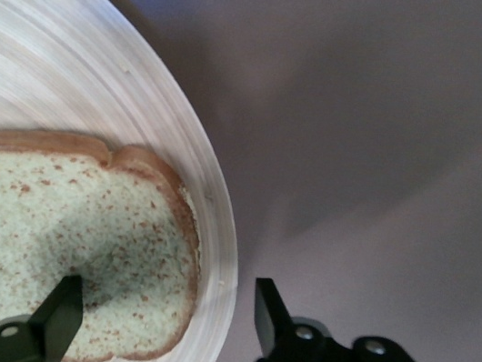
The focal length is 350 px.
(1) What's the left-right, up-down, front-back correction to get the jaws on the plate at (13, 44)? I need it in millimeters. Answer in JSON. Count right and up and forward as positive.
Solution: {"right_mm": -56, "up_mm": 107, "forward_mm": -22}
(2) the bread slice less than 140 millimetres from the end effector fingertips
Answer in JSON.
Solution: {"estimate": true}
